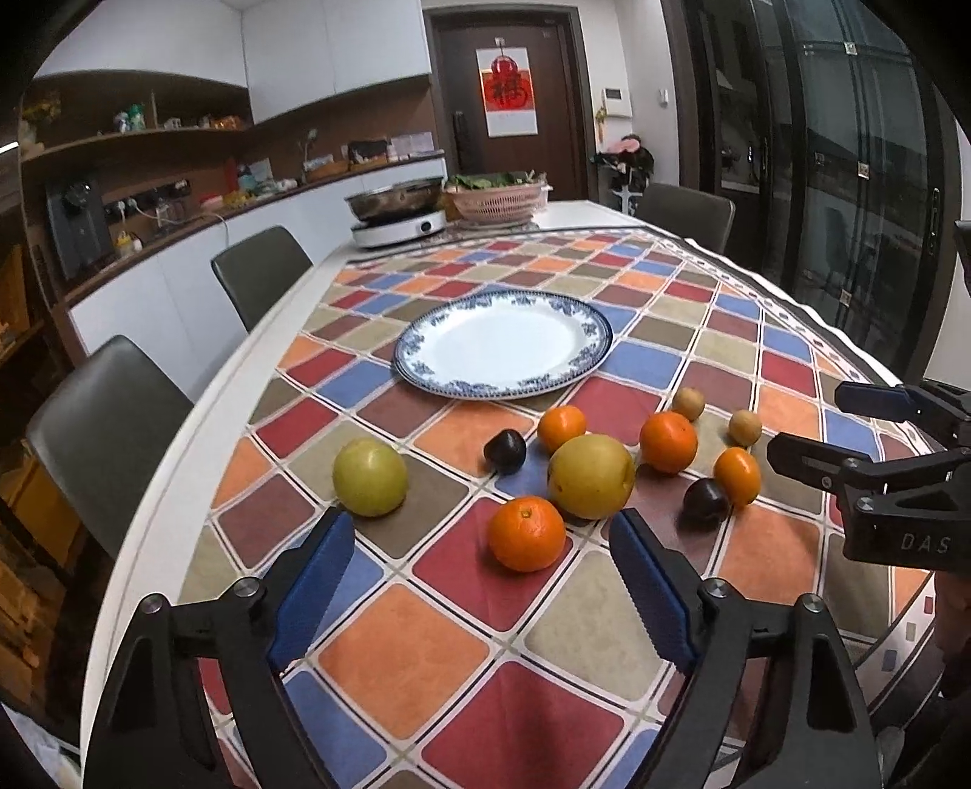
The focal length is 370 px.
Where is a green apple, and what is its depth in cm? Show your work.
Pixel: (369, 477)
Endpoints: (364, 436), (375, 518)
Apparent size = sqrt((375 - 364)^2 + (518 - 436)^2) = 83 px
True size ≈ 5.1 cm
Depth = focal length * true size / apparent size = 370 * 5.1 / 83 = 22.7 cm
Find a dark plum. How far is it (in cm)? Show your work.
Pixel: (505, 451)
Endpoints: (489, 467), (524, 439)
Apparent size = sqrt((524 - 489)^2 + (467 - 439)^2) = 45 px
True size ≈ 2.8 cm
Depth = focal length * true size / apparent size = 370 * 2.8 / 45 = 23.0 cm
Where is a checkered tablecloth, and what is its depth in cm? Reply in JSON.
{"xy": [395, 656], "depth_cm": 15.6}
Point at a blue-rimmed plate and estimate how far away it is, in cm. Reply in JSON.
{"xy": [502, 343], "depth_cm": 37.4}
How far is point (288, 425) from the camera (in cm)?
31.8
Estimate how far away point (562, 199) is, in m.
2.25
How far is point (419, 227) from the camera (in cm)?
79.5
